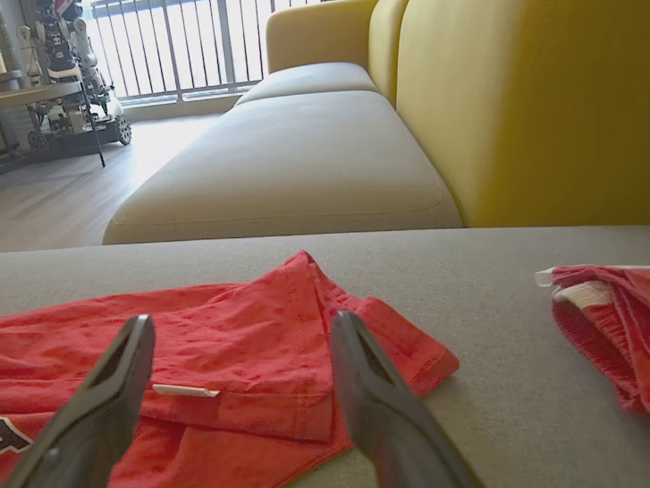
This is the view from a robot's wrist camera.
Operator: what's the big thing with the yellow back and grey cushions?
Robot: it's a sofa.
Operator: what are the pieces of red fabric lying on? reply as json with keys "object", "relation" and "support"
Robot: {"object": "red fabric pieces", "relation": "on", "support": "grey upholstered surface"}
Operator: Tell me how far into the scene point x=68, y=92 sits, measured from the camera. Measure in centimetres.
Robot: 232 centimetres
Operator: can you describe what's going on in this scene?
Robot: two gripper fingers reach over a red piece of clothing spread on a grey upholstered surface, with another red fabric item off to the right. behind it is a long seat with grey cushions and a yellow backrest. in the background there's a wood-look floor, some wheeled machinery and a bright window with railings outside.
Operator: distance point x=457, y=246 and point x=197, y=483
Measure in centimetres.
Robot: 31 centimetres
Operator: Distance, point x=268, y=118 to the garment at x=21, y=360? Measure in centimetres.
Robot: 108 centimetres
